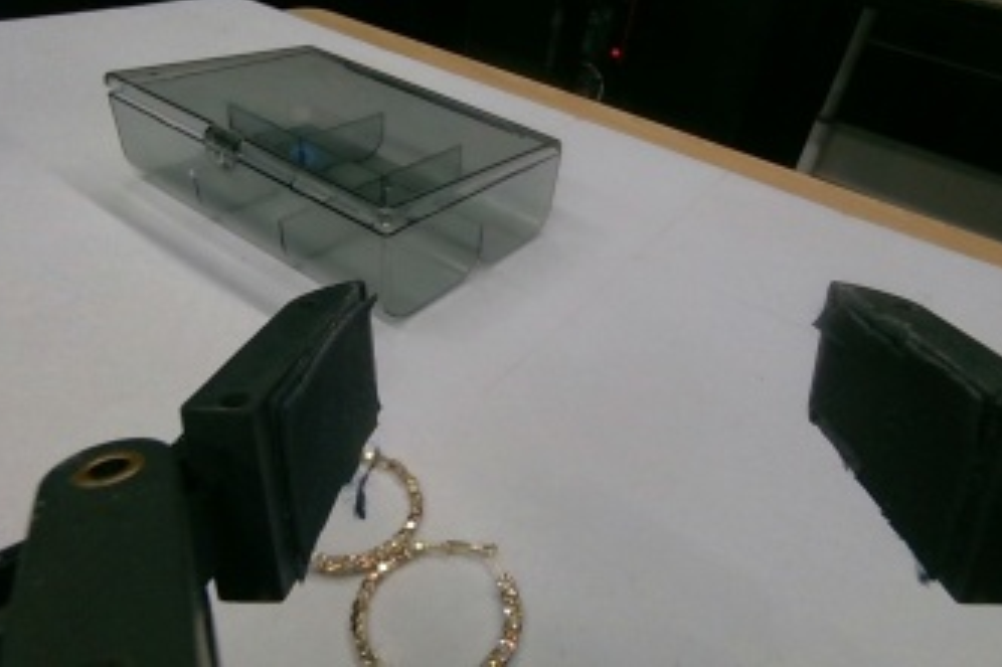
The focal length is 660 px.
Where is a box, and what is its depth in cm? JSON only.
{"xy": [384, 215], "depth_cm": 23.9}
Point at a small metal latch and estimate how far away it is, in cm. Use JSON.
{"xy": [221, 140], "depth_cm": 27.0}
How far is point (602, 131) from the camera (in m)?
0.48
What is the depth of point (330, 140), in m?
0.35
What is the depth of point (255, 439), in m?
0.06
